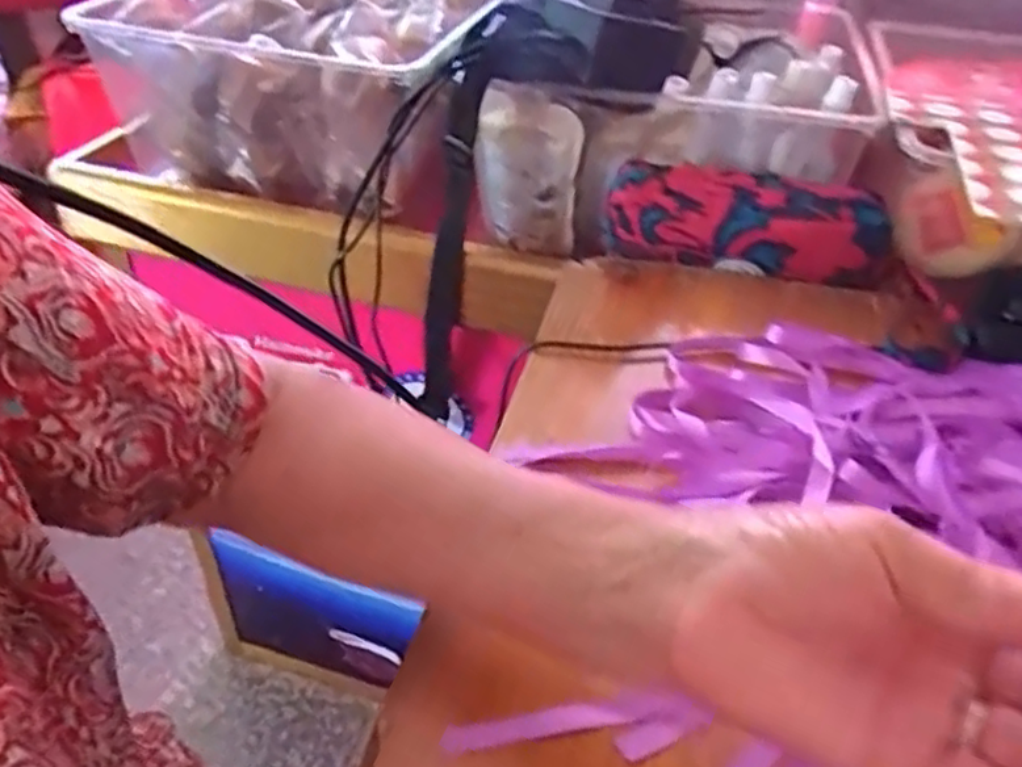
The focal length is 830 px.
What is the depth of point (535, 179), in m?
0.617
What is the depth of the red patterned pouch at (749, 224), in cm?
55.9
